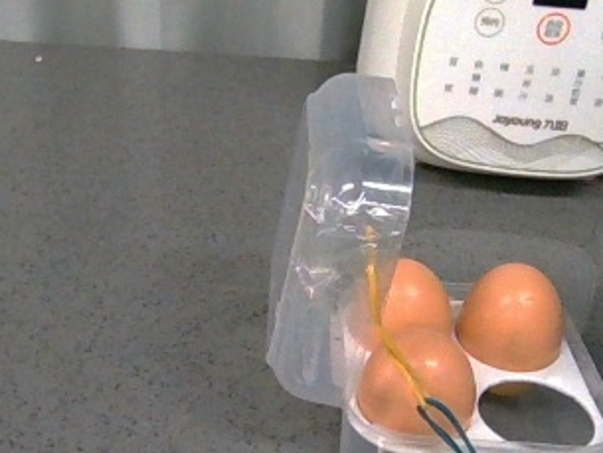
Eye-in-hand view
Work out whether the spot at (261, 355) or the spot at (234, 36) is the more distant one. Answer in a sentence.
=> My answer is the spot at (234, 36).
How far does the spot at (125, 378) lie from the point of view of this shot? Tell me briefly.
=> Depth: 34.2cm.
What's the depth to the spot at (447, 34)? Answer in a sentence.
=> That's 49.2cm.
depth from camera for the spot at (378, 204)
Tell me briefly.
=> About 23.5cm.
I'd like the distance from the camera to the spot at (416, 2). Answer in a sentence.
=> The camera is 49.6cm from the spot at (416, 2).
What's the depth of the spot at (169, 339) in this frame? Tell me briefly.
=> Looks like 37.1cm.
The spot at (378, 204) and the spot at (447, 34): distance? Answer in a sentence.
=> I'd say 28.6cm.
